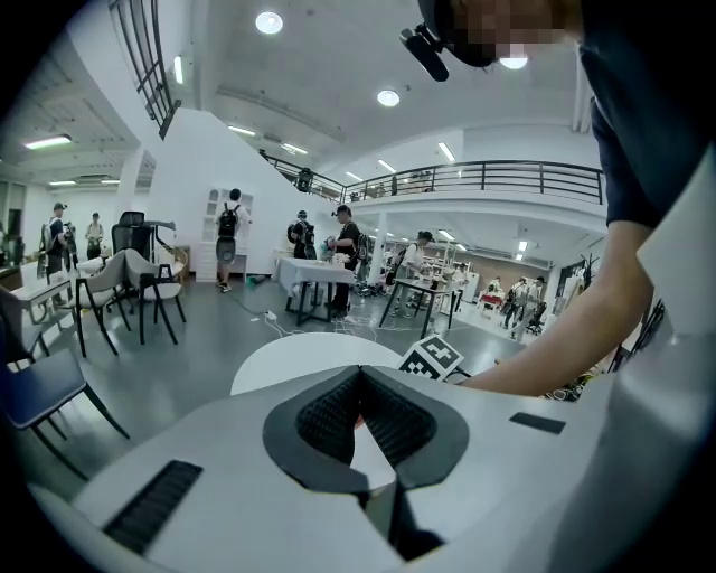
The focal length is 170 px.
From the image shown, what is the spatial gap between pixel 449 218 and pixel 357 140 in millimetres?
5013

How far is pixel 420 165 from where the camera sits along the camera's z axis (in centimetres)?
641.9

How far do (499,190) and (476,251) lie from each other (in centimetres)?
526.8

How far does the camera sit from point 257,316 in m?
2.05

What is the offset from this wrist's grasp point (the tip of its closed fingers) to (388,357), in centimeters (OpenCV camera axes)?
(11.6, 22.6, 48.1)

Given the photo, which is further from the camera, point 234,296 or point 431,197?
point 431,197

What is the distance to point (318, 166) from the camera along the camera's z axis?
8.10 metres

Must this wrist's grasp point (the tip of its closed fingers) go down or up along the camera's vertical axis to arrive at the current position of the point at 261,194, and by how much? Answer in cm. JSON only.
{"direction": "up", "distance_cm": 212.7}

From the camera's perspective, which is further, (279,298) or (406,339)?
(279,298)

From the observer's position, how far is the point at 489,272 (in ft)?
22.39

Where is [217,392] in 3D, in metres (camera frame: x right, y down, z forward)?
(-0.924, 0.740, 0.826)

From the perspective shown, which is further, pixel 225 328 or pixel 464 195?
pixel 464 195

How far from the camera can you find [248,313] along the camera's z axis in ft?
6.67

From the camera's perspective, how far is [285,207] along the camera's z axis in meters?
3.99

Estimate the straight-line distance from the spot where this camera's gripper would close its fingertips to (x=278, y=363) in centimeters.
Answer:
42.4

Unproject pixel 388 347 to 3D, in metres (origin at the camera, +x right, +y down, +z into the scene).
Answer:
(0.405, 0.794, 1.957)

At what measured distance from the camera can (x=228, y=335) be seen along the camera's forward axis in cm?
147.7

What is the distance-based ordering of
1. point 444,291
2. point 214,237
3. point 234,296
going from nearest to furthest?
point 444,291 < point 234,296 < point 214,237

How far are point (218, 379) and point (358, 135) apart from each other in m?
7.99

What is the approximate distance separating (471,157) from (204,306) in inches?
254.01

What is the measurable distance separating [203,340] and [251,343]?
19.13 inches

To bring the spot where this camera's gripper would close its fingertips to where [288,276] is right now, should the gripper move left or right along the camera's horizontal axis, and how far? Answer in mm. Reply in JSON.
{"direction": "left", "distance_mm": 772}

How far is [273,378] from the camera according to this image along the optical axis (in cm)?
36.9

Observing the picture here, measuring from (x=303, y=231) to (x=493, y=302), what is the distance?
6689mm

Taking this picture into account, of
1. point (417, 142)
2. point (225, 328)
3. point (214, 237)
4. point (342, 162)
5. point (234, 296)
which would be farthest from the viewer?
point (342, 162)

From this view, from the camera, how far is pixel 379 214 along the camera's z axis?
17.654 ft

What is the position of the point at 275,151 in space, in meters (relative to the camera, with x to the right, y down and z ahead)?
(-3.970, -6.538, 6.737)
